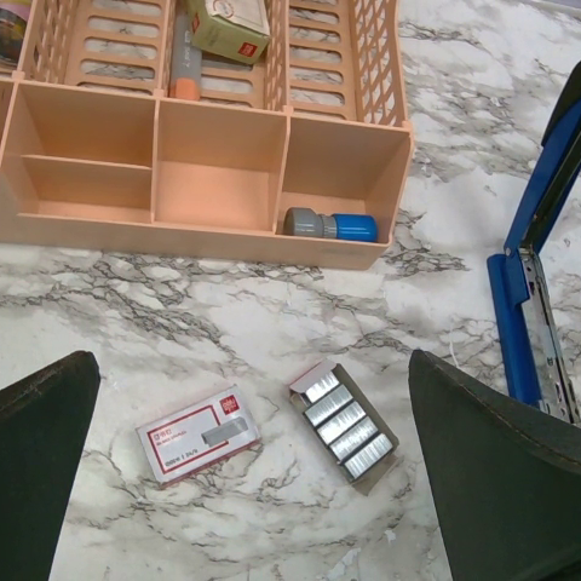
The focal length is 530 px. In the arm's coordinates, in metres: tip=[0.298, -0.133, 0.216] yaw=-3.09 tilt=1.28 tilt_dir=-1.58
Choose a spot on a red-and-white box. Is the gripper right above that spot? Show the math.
Red-and-white box: at (210, 430)
Going straight down, the gripper lands at: (201, 446)
Error right in the picture ≈ 0.005 m
Error up in the picture ≈ 0.010 m
Picture right, in the arm's axes = (cos(yaw), sin(yaw)) = (cos(-3.09), sin(-3.09)) = (-0.999, -0.052)
Picture up, in the arm's axes = (-sin(yaw), cos(yaw)) = (0.052, -0.999)
Move = error right × picture right + error up × picture up = 0.005 × (-0.999, -0.052) + 0.010 × (0.052, -0.999) = (-0.004, -0.010) m
New position = tip + move = (0.298, -0.133) + (-0.004, -0.010) = (0.294, -0.143) m
Distance to move = √((-0.004)² + (-0.010)²) = 0.011 m
Lined up (within 0.02 m)? 0.011 < 0.02, so yes
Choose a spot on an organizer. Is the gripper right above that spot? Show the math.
Organizer: at (39, 151)
Going straight down, the gripper lands at: (201, 446)
Error right in the picture ≈ -0.118 m
Error up in the picture ≈ 0.183 m
Picture right, in the arm's axes = (cos(yaw), sin(yaw)) = (cos(-3.09), sin(-3.09)) = (-0.999, -0.052)
Picture up, in the arm's axes = (-sin(yaw), cos(yaw)) = (0.052, -0.999)
Move = error right × picture right + error up × picture up = -0.118 × (-0.999, -0.052) + 0.183 × (0.052, -0.999) = (0.127, -0.177) m
New position = tip + move = (0.298, -0.133) + (0.127, -0.177) = (0.425, -0.310) m
Distance to move = √(0.127² + (-0.177)²) = 0.218 m
Lined up (within 0.02 m)? 0.218 ≥ 0.02, so no
